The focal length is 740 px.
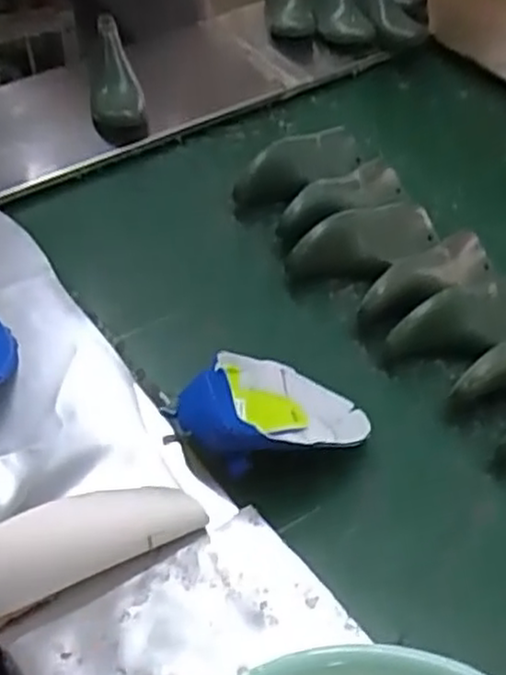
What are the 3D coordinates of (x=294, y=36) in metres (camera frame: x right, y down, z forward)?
(0.068, -0.474, 1.313)

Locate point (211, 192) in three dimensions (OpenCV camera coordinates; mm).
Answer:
(-55, -183, 1024)

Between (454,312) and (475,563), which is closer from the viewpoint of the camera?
(475,563)

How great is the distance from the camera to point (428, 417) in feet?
2.528

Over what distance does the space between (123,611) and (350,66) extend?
976 mm

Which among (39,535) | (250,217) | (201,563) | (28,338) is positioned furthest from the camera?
(250,217)

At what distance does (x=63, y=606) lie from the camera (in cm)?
58.6

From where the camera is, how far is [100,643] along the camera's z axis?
1.840 ft

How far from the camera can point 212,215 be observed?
99.7 cm

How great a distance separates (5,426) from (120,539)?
19.6cm

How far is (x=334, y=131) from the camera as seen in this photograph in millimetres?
1079

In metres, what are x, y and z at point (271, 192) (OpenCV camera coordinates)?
(0.024, -0.179, 1.013)

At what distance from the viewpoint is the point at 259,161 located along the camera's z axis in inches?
39.27

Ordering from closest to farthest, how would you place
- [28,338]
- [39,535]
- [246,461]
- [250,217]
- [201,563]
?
1. [39,535]
2. [201,563]
3. [246,461]
4. [28,338]
5. [250,217]

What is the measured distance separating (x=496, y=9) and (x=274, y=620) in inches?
43.26

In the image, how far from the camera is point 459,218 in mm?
1040

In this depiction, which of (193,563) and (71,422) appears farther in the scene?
(71,422)

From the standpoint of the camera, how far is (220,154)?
43.62 inches

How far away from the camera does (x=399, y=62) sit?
129.4cm

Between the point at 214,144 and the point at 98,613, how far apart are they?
0.728m

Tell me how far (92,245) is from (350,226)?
1.120ft

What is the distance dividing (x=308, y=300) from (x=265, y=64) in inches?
18.09

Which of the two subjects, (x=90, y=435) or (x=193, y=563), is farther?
(x=90, y=435)
